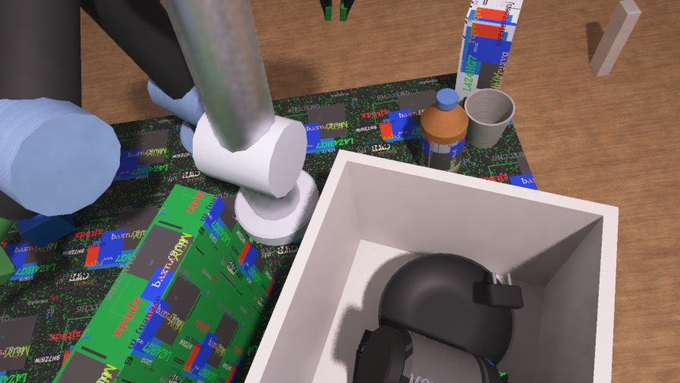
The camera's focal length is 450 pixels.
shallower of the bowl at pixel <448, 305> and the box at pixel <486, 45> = The bowl
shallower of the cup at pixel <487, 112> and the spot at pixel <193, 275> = The spot at pixel <193, 275>
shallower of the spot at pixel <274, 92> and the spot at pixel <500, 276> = The spot at pixel <500, 276>
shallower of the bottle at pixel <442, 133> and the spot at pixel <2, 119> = The spot at pixel <2, 119>
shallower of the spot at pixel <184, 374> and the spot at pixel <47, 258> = The spot at pixel <184, 374>
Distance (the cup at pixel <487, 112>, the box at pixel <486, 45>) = 130 mm
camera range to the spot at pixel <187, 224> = 452 mm
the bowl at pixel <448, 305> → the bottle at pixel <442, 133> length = 245 mm
